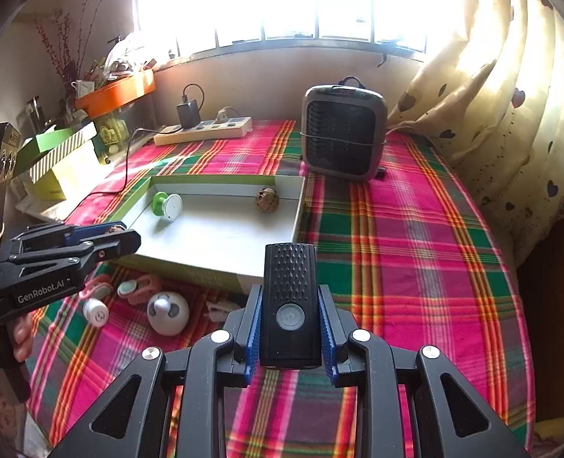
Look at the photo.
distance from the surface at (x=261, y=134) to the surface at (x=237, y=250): 335 mm
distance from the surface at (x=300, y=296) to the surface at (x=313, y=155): 258 mm
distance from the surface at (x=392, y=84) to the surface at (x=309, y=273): 569 mm
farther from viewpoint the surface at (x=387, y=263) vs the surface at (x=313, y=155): the surface at (x=313, y=155)
